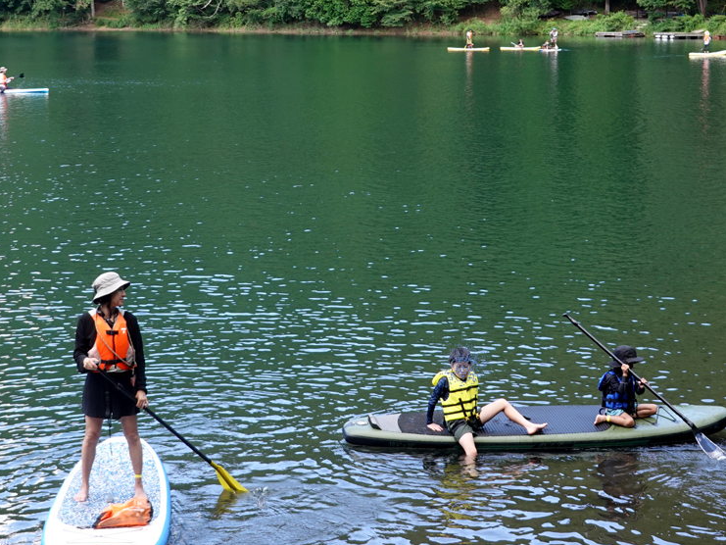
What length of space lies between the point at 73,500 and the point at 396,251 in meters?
12.8

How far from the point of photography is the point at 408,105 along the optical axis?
4446cm

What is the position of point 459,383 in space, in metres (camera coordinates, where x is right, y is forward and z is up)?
(1.25, 13.31, -1.44)

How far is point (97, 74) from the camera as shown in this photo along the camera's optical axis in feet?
196

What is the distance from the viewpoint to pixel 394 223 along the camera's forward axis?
25.3m

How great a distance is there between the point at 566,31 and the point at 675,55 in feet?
59.7

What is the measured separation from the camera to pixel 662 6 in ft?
259

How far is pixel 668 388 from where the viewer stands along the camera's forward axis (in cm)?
1577

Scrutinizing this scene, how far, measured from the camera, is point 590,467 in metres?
13.2

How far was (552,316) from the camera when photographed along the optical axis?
61.9 feet

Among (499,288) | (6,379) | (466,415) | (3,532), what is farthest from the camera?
(499,288)

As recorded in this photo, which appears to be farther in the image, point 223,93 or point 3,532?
point 223,93

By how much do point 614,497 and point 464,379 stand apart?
7.48ft

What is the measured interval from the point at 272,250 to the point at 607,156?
47.6 feet

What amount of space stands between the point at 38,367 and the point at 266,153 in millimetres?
19159

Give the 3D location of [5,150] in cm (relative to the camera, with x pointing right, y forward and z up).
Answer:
(-1304, 3567, 443)

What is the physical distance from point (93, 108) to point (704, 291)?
3319 centimetres

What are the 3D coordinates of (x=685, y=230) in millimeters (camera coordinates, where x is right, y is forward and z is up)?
(7605, 24484, 1010)

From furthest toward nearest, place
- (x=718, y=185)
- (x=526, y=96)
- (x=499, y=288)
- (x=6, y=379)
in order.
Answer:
1. (x=526, y=96)
2. (x=718, y=185)
3. (x=499, y=288)
4. (x=6, y=379)

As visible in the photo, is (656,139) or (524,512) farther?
(656,139)

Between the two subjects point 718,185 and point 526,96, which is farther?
point 526,96

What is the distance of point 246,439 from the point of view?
14008 millimetres

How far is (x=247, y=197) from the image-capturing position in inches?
1109
